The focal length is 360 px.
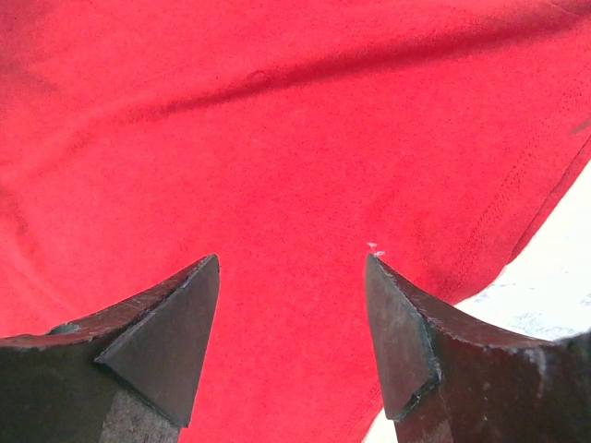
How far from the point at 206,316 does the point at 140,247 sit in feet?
0.617

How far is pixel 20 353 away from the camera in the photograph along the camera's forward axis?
0.155 feet

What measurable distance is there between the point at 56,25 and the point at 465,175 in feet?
1.091

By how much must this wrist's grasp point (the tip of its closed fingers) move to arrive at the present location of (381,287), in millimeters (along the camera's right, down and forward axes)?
(31, 3, -32)

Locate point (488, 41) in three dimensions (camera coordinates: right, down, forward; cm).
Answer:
(10.8, -10.4, 20.9)

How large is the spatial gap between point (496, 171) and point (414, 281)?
0.274ft

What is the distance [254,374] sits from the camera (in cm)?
27.6

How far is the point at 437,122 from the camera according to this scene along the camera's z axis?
8.82 inches

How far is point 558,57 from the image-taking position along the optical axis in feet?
0.672

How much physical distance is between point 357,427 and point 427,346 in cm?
22.2

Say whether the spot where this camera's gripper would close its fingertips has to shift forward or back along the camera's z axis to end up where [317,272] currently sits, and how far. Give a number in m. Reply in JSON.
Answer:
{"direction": "forward", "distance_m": 0.106}

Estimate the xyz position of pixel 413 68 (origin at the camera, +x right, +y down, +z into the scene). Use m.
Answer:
(0.068, -0.093, 0.224)

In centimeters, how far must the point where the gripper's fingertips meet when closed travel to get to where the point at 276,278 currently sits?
11.8

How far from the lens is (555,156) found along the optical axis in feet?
0.687

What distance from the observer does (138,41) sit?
27.1 centimetres

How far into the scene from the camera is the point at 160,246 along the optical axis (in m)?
0.288

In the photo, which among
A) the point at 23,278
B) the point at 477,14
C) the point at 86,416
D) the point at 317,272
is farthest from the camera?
the point at 23,278

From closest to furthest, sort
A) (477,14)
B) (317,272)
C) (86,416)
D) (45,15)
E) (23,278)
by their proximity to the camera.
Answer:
(86,416), (477,14), (317,272), (45,15), (23,278)

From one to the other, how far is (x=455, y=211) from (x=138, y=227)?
0.238 m

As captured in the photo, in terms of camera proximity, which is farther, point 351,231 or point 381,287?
point 351,231

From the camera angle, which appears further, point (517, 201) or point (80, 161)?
point (80, 161)

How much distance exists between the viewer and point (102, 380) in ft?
0.216

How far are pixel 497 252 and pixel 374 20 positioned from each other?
15.8 centimetres

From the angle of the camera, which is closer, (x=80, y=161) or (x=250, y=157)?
(x=250, y=157)

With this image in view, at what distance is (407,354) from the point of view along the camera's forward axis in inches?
3.45

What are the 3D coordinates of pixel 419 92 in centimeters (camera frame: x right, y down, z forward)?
(7.3, -7.9, 22.5)

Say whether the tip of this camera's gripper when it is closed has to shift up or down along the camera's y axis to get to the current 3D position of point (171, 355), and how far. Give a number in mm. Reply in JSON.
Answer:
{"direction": "down", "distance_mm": 19}
